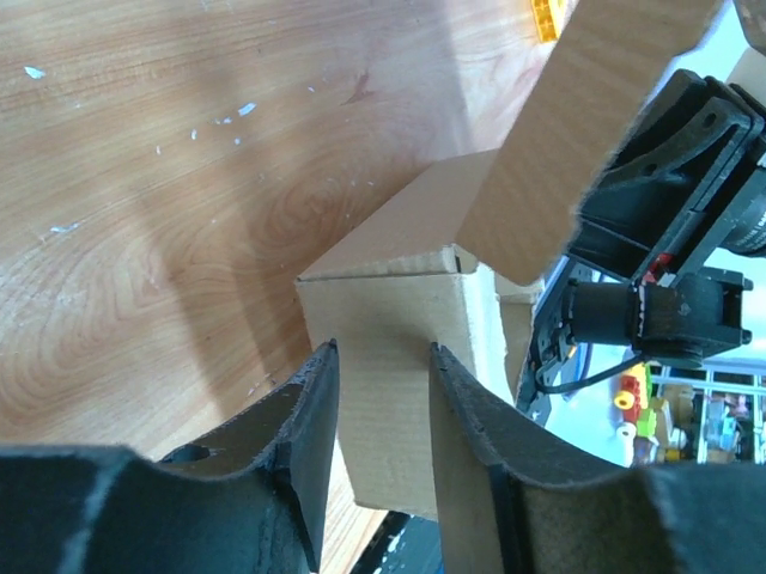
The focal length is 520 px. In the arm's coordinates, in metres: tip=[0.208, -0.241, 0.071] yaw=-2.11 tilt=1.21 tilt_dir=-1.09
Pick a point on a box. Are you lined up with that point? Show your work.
Box: pixel (419, 281)
Going straight down, the gripper lands at: (234, 340)
Error right in the image ≈ 0.013 m
Error up in the image ≈ 0.022 m
Image right, in the arm's axes = (cos(yaw), sin(yaw)) = (cos(-2.11), sin(-2.11)) = (-0.513, -0.858)
Image up, in the arm's axes = (-sin(yaw), cos(yaw)) = (0.858, -0.513)
Move = error right × image right + error up × image up = 0.013 × (-0.513, -0.858) + 0.022 × (0.858, -0.513) = (0.012, -0.022) m
Goal = tip + move = (0.208, -0.241) + (0.012, -0.022) = (0.220, -0.263) m
Distance to move = √(0.012² + (-0.022)²) = 0.025 m
Lined up (within 0.02 m)? 0.025 ≥ 0.02, so no
